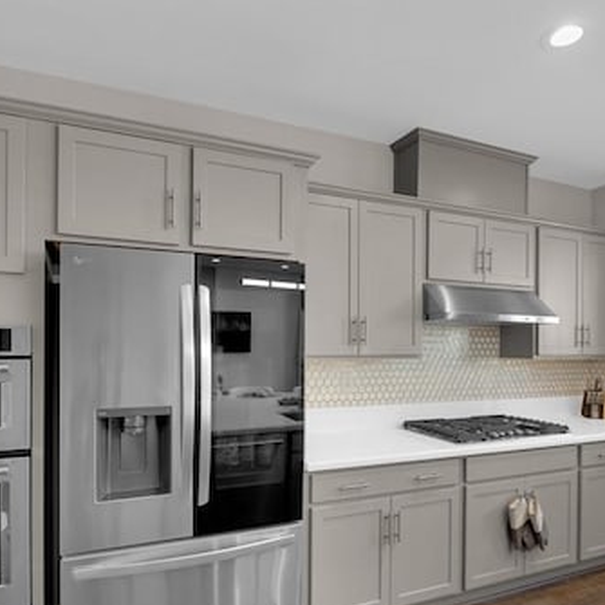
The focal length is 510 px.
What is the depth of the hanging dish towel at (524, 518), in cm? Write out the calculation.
Endpoints: (526, 492), (526, 551)
Physical size: about 33.1 cm
Apparent size = 551 - 492 = 59 px
Depth = focal length * physical size / apparent size = 510 * 33.1 / 59 = 286.1 cm
